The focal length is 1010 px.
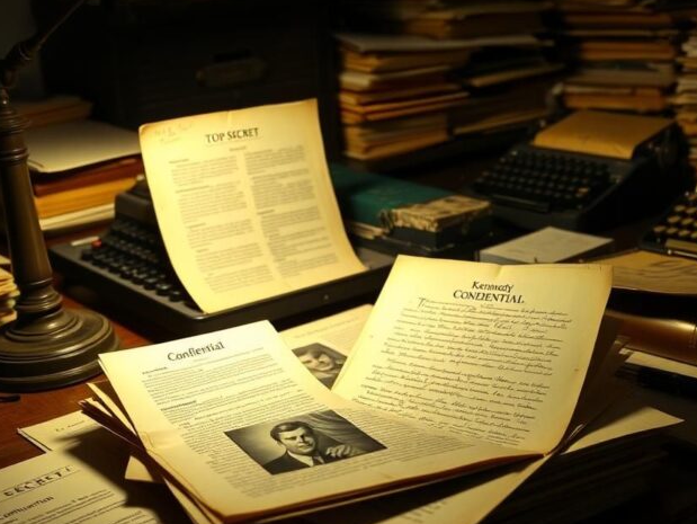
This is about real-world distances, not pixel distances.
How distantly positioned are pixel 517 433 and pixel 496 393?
0.07 metres

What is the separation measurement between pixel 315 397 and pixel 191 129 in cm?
46

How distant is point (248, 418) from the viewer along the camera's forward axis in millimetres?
953

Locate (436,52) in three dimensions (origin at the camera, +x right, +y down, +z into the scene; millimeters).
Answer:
(167, -398, 1905)

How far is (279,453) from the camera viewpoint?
883 millimetres

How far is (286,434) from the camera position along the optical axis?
3.02 feet

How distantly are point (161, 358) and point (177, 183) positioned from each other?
32 centimetres

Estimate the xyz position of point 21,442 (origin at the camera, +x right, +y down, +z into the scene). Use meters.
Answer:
(-0.34, 0.19, 1.07)

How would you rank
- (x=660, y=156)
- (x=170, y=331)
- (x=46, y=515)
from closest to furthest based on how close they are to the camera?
(x=46, y=515), (x=170, y=331), (x=660, y=156)

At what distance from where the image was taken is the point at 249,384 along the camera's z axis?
1014 millimetres

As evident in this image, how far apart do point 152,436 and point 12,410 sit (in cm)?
31

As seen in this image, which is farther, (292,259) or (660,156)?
(660,156)

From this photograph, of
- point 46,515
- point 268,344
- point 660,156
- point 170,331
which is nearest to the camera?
point 46,515

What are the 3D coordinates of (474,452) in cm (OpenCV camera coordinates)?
(11, 16, 85)

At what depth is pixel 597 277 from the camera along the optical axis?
99cm

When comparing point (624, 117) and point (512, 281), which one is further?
point (624, 117)

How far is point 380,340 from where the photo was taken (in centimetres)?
108

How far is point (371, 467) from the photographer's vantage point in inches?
33.0

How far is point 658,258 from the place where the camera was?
134cm

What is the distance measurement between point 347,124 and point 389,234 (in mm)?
541

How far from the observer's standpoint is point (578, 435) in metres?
0.88

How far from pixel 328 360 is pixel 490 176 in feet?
2.19

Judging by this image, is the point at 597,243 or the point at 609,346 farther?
the point at 597,243
